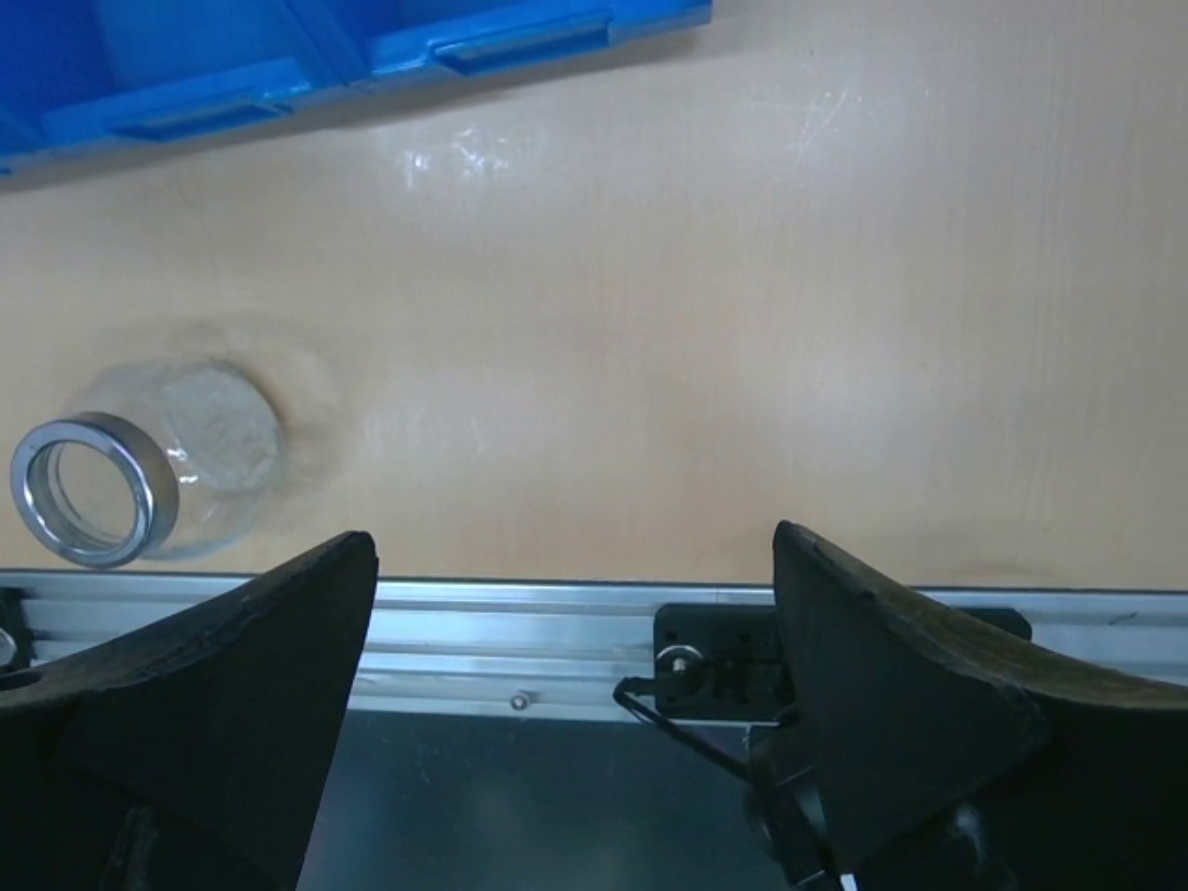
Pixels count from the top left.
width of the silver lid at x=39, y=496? 7.1cm
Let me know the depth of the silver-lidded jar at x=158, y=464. 31.3cm
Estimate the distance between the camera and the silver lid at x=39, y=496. 31.8cm
